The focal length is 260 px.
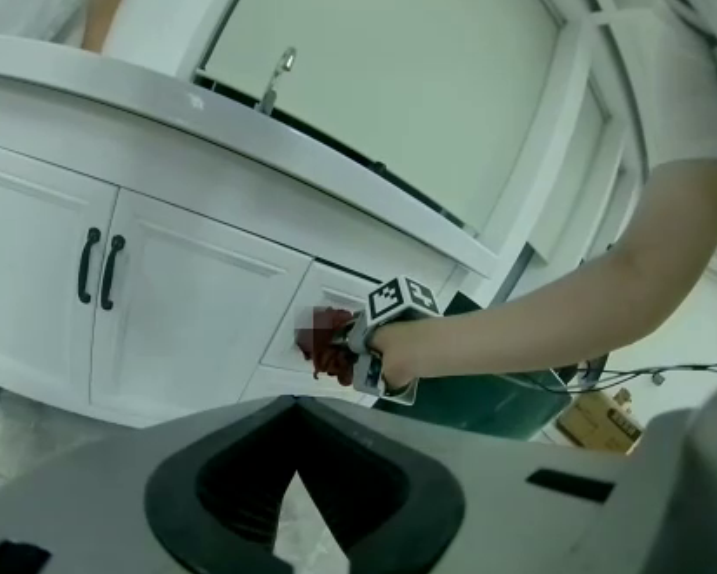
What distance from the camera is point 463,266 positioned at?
541mm

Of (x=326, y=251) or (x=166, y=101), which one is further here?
(x=326, y=251)

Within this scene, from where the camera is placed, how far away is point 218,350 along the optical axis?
0.386 metres

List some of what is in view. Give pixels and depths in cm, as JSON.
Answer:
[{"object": "cabinet", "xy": [164, 300], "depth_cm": 30.6}, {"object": "faucet", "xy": [281, 70], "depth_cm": 48.1}]

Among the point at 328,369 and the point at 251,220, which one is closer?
the point at 251,220

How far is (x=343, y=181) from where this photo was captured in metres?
0.312

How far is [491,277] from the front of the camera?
1.790 feet

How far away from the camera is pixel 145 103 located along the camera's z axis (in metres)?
0.170

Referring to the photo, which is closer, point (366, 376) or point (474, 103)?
point (366, 376)

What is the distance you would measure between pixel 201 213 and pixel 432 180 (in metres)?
1.079

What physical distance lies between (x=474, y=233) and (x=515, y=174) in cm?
39.6

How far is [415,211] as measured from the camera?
15.05 inches

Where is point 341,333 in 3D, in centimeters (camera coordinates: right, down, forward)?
(-2.5, 7.3, 41.8)

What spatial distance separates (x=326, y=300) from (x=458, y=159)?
1.070m

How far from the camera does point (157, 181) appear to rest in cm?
23.6

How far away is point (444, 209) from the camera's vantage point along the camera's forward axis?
4.094 ft

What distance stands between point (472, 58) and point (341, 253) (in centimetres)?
125.0

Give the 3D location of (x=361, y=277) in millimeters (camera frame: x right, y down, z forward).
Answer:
(5, -16, 445)
